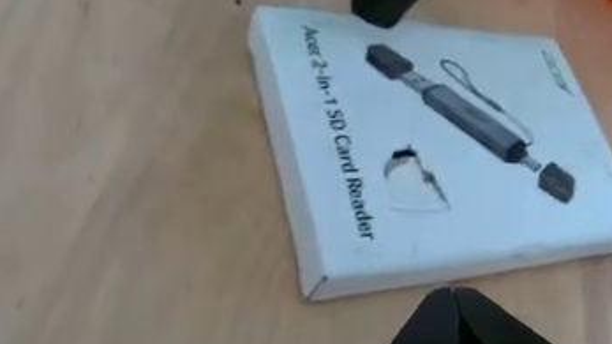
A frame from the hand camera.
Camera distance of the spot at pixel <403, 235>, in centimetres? 14.4 cm
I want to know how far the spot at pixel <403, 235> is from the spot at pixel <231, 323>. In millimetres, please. 47 mm
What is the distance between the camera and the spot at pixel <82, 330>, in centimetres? 12.3 cm
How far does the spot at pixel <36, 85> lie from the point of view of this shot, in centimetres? 15.0 cm
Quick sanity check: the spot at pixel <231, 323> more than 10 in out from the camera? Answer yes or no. No
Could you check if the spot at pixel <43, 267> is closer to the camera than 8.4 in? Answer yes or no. Yes
